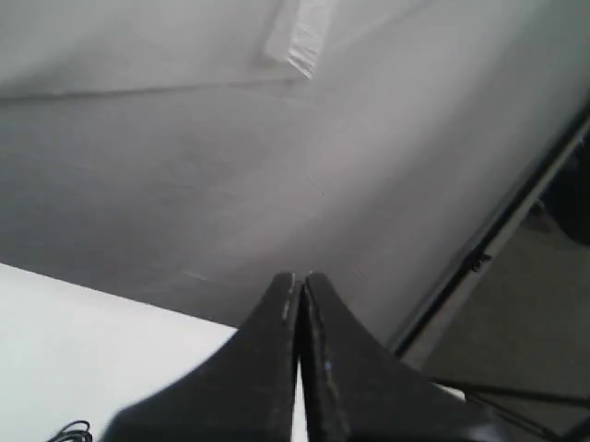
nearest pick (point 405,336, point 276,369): point 276,369
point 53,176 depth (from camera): 0.892m
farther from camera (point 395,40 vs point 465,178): point 465,178
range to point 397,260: 0.992m
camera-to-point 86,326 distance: 0.496m
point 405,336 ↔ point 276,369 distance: 1.186m
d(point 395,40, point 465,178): 0.309m
